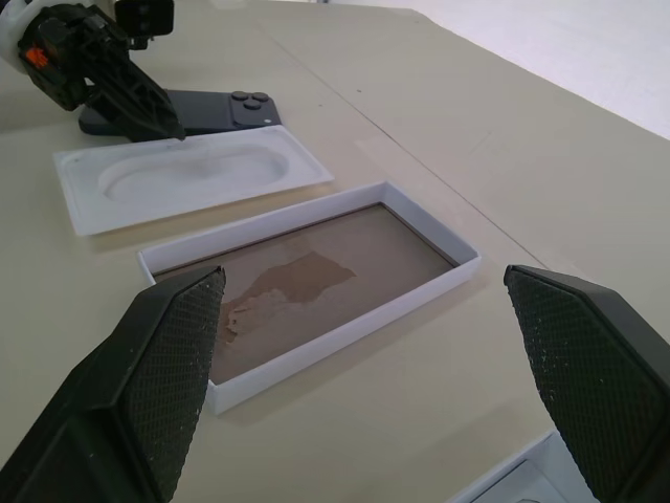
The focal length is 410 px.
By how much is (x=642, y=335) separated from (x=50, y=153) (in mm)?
368

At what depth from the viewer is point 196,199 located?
293 millimetres

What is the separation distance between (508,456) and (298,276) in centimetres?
14.2

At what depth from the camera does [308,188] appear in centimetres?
32.7

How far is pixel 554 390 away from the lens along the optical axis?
81mm

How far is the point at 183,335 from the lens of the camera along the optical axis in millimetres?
77

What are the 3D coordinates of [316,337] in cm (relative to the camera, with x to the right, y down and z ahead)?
(-0.7, 4.5, 21.6)

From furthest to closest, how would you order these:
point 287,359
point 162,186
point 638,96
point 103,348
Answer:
1. point 638,96
2. point 162,186
3. point 287,359
4. point 103,348

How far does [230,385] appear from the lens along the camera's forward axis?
0.178 m

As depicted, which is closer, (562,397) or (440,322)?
(562,397)

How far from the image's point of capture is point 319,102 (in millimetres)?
458

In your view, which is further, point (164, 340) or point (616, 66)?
point (616, 66)

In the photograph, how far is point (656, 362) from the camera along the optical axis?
2.38 inches

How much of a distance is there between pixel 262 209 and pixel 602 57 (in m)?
0.651

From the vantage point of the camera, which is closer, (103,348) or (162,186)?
(103,348)

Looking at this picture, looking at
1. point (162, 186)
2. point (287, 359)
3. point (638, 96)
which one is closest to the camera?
point (287, 359)

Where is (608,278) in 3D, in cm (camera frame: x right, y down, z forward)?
(19.6, 1.9, 28.8)

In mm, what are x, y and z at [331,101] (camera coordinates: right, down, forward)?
(2, -169, 465)

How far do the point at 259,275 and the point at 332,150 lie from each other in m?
0.173

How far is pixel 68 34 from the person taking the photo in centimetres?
25.5

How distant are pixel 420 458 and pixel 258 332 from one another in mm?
97

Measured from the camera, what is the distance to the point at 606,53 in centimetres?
63.7
